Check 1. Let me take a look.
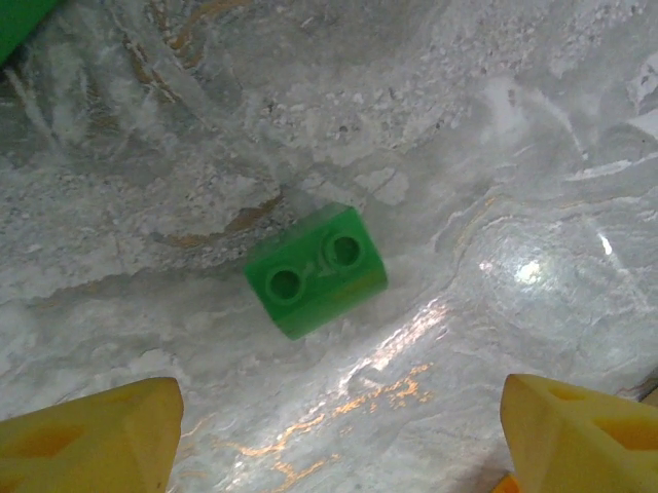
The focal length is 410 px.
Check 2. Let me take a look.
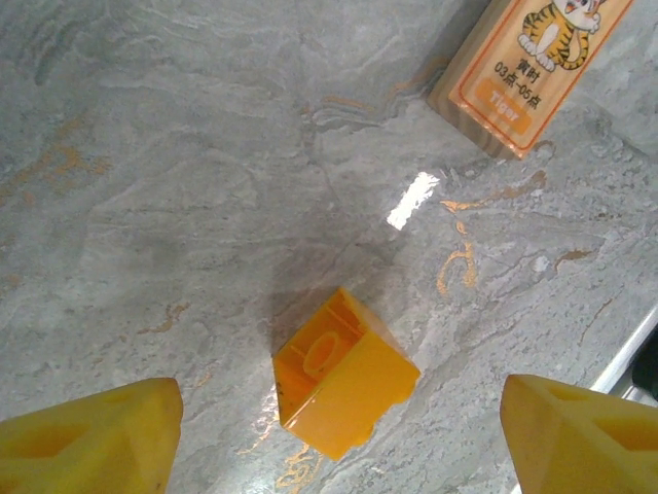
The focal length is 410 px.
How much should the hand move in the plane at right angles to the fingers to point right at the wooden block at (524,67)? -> 4.7 centimeters right and 6.9 centimeters up
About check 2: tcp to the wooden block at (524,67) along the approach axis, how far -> 4.4 centimeters
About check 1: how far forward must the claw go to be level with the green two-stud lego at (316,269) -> 1.6 centimeters
